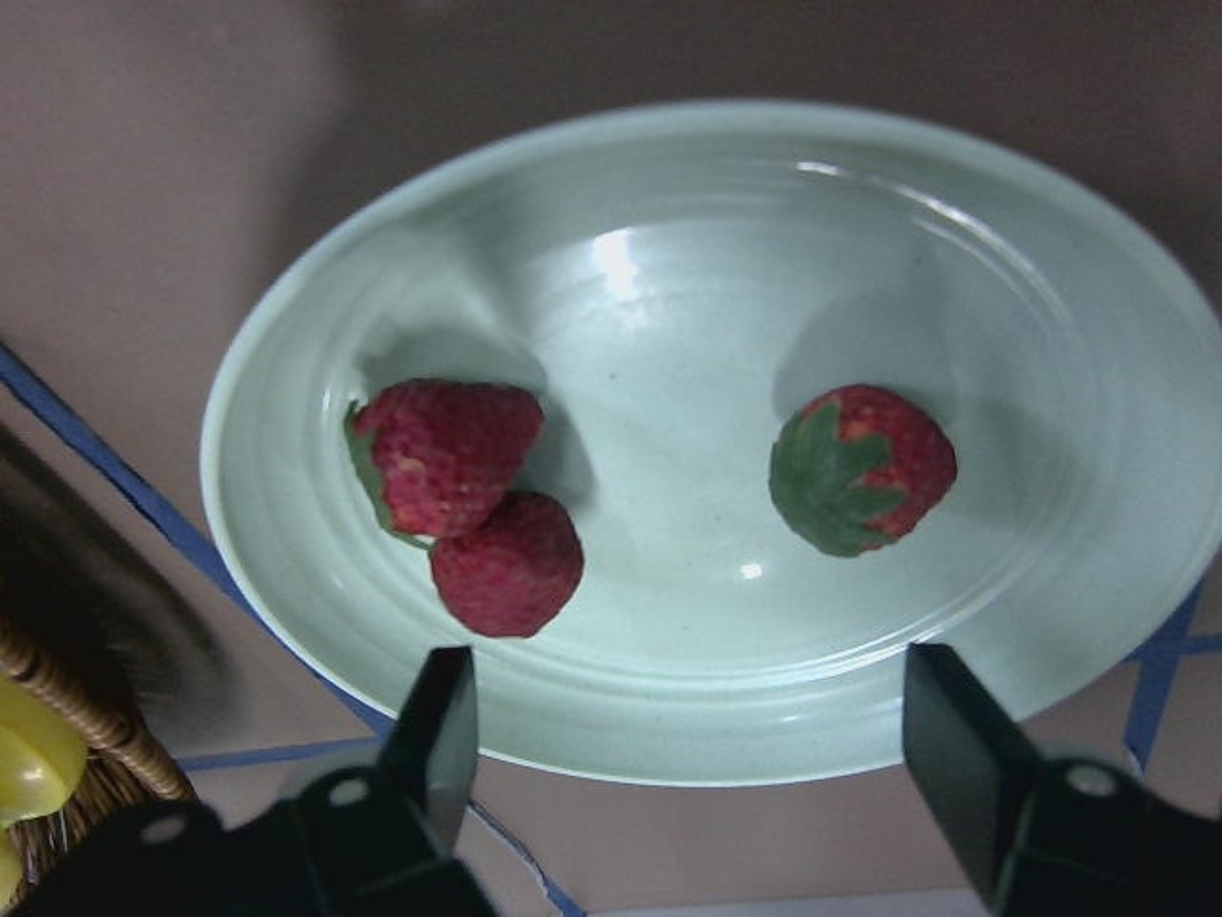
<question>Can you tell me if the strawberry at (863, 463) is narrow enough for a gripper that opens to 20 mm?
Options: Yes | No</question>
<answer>No</answer>
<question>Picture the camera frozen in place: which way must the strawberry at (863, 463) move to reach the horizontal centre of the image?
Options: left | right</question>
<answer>left</answer>
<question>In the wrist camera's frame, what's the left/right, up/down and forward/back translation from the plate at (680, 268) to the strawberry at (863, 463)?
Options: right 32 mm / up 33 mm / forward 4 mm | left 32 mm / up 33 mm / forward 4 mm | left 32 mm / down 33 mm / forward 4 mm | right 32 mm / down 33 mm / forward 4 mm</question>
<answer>right 32 mm / down 33 mm / forward 4 mm</answer>
